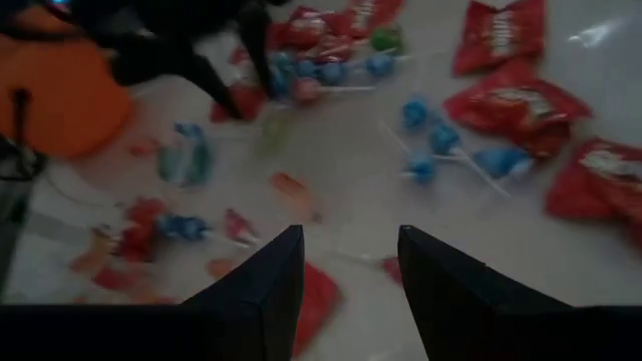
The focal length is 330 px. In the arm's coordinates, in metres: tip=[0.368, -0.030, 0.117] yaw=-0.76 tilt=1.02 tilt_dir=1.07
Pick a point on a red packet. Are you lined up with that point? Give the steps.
Red packet: pixel (505, 33)
Spot straight below the gripper: (417, 316)
Gap right in the picture ~ 0.114 m
Gap up in the picture ~ 0.221 m
Picture right, in the arm's axes = (cos(yaw), sin(yaw)) = (cos(-0.76), sin(-0.76)) = (0.725, -0.689)
Picture up, in the arm's axes = (-sin(yaw), cos(yaw)) = (0.689, 0.725)
Move = gap right * picture right + gap up * picture up = 0.114 * (0.725, -0.689) + 0.221 * (0.689, 0.725) = (0.235, 0.082) m
New position = tip + move = (0.368, -0.030) + (0.235, 0.082) = (0.603, 0.052) m
Distance to move = sqrt(0.235**2 + 0.082**2) = 0.249 m
Lined up (within 0.02 m)? 0.249 >= 0.02, so no
